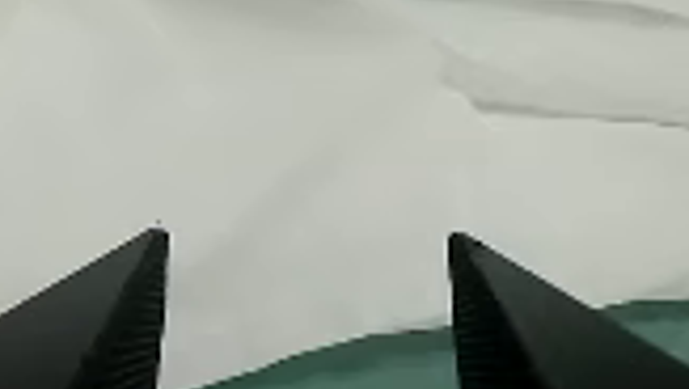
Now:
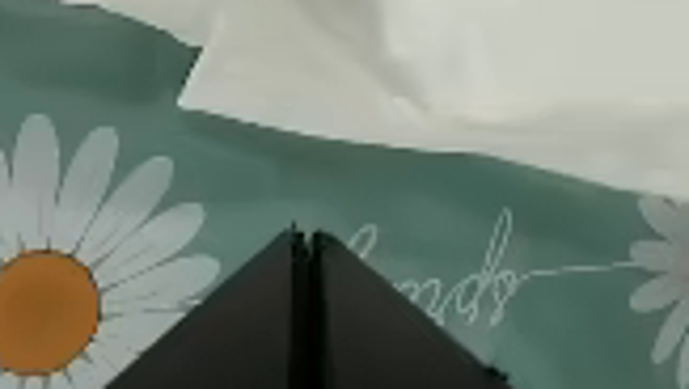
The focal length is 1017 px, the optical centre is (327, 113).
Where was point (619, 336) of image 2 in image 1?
out of view
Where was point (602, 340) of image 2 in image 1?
out of view
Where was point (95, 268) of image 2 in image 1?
out of view
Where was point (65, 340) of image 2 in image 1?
out of view
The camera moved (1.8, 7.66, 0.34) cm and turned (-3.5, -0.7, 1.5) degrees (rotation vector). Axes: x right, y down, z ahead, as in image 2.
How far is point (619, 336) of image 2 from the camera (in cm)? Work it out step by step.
Same point in image 1: out of view, so can't triangulate
Depth by eye ≈ 43.4 cm
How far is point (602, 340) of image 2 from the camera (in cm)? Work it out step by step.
Same point in image 1: out of view, so can't triangulate
Depth by eye ≈ 42.9 cm
